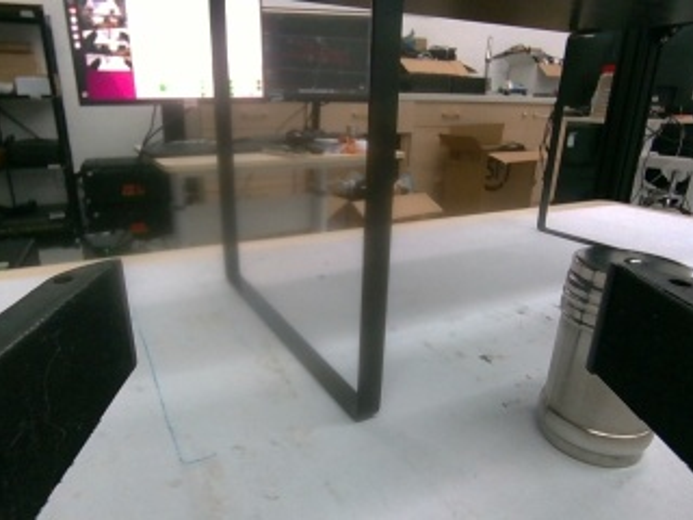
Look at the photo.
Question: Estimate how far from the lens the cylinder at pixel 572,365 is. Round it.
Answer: It's roughly 0.19 meters from the lens.

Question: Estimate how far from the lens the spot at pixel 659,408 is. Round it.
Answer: It's roughly 0.08 meters from the lens.

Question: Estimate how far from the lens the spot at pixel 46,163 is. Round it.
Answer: It's roughly 2.38 meters from the lens.

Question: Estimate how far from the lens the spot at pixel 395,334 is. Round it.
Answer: It's roughly 0.29 meters from the lens.

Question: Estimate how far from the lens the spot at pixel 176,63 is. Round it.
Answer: It's roughly 1.48 meters from the lens.

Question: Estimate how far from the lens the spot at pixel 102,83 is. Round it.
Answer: It's roughly 1.39 meters from the lens.

